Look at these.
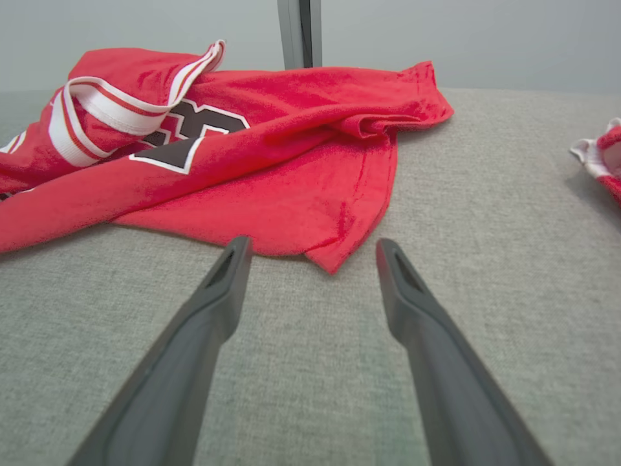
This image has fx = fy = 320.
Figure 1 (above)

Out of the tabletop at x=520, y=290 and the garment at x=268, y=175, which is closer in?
The tabletop, by the look of it.
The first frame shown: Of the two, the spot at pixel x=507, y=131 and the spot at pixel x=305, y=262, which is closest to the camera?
Looks like the spot at pixel x=305, y=262.
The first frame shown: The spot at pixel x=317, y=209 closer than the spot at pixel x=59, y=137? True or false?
true
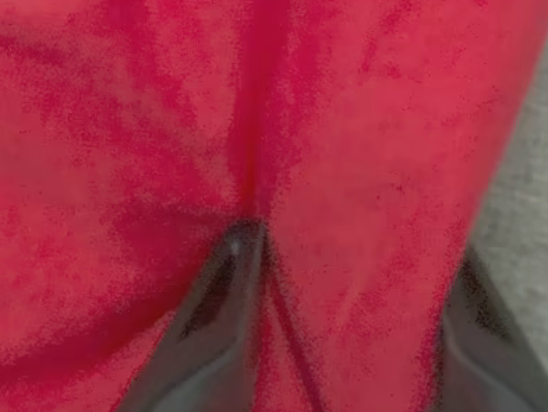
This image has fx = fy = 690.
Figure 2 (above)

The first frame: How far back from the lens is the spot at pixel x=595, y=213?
Close to 6.2 inches.
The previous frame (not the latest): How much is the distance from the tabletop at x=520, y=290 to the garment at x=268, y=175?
Around 5.4 inches, point to point.
